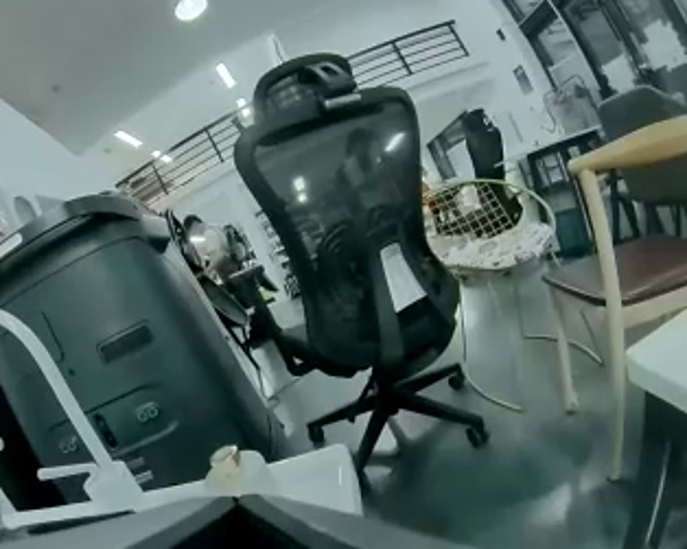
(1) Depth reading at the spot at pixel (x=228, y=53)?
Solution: roughly 5.16 meters
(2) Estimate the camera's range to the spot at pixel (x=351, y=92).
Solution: roughly 0.74 meters
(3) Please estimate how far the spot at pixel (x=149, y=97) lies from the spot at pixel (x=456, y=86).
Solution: roughly 5.18 meters
